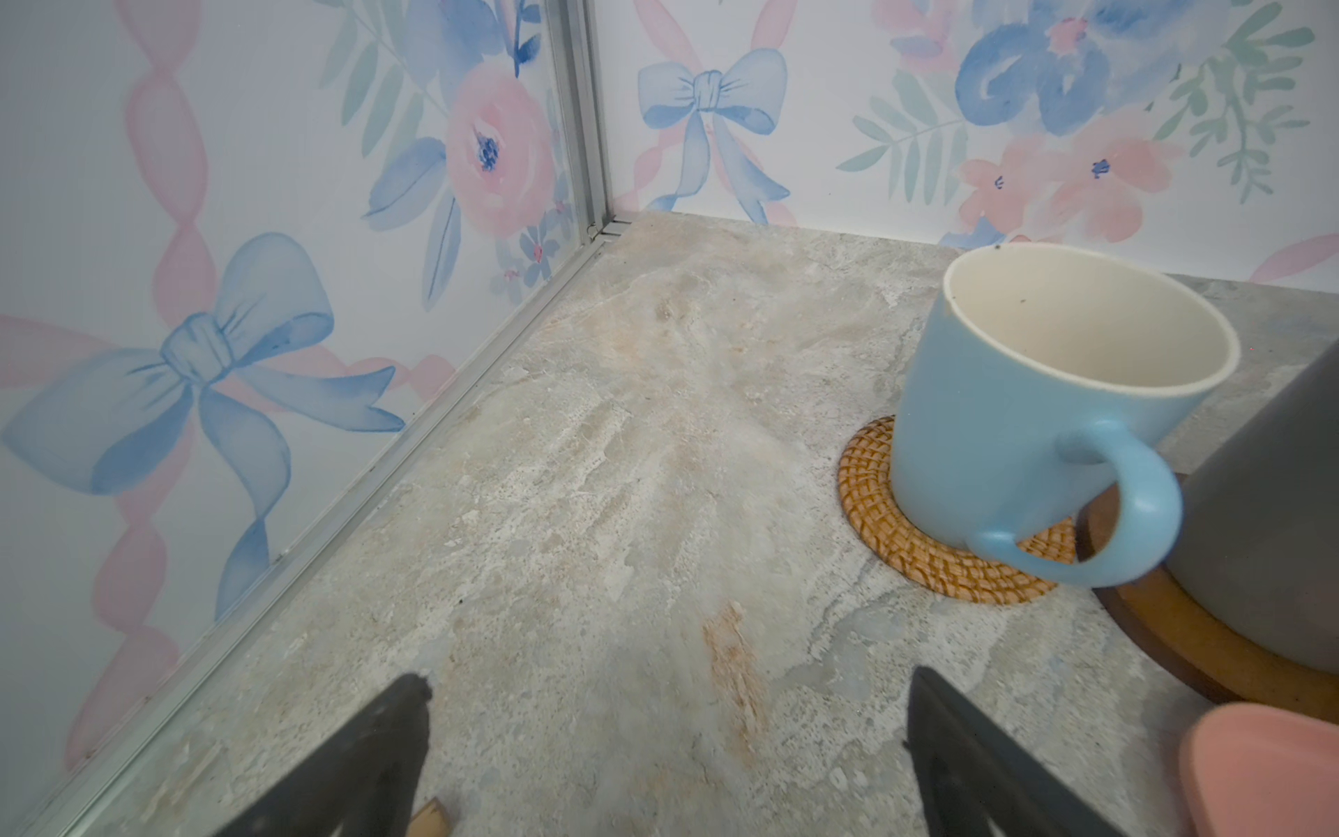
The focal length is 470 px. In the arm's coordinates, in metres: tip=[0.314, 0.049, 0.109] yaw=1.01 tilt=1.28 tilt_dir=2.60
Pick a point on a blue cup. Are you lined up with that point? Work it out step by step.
Blue cup: at (1071, 353)
Going straight down, the gripper lands at: (668, 811)
Offset right in the picture: about 0.172 m
Offset up in the picture: about 0.127 m
Picture right, in the arm's axes = (cos(yaw), sin(yaw)) = (cos(1.01), sin(1.01)) = (0.532, 0.847)
Picture up, in the arm's axes = (-sin(yaw), cos(yaw)) = (-0.847, 0.532)
Move = offset right * picture right + offset up * picture up = 0.172 * (0.532, 0.847) + 0.127 * (-0.847, 0.532) = (-0.016, 0.213) m
New position = tip + move = (0.314, 0.049) + (-0.016, 0.213) = (0.298, 0.262) m
Distance to move = sqrt((-0.016)^2 + 0.213^2) = 0.214 m
Lined up (within 0.02 m)? 0.214 >= 0.02, so no
